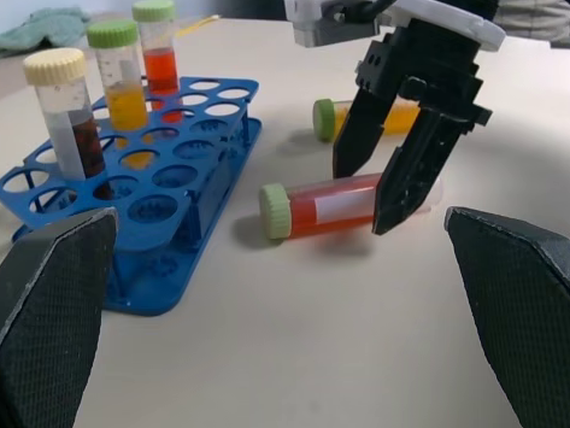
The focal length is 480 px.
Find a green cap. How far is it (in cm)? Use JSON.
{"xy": [112, 33], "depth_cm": 31.4}
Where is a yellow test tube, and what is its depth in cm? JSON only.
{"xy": [329, 113], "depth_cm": 41.0}
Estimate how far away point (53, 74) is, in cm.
25.5
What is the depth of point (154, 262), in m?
0.282
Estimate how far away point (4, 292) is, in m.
0.065
